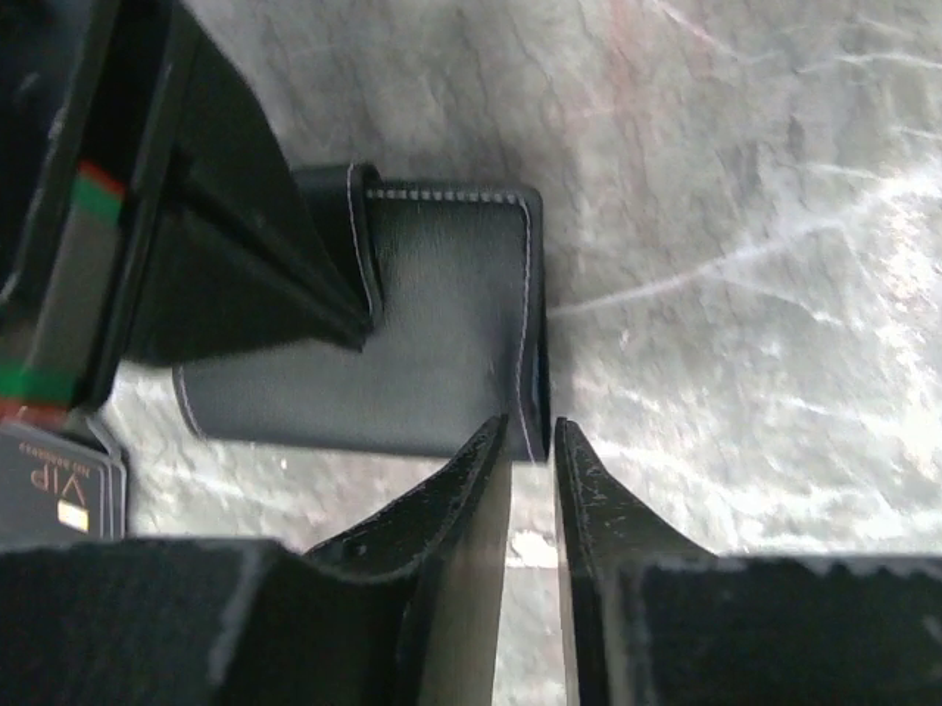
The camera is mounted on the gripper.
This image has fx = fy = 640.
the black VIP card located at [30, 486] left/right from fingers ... Left by 17.4 centimeters
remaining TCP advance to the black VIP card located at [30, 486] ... 1.8 centimeters
